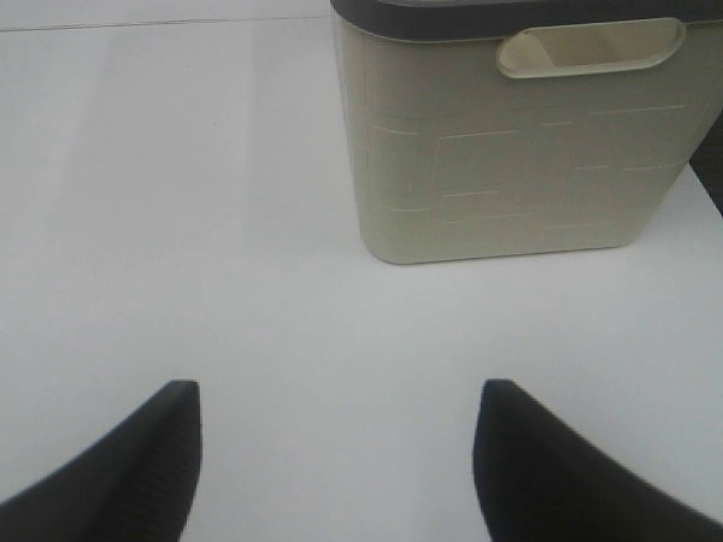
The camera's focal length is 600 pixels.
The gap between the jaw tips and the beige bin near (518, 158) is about 27.3 centimetres.
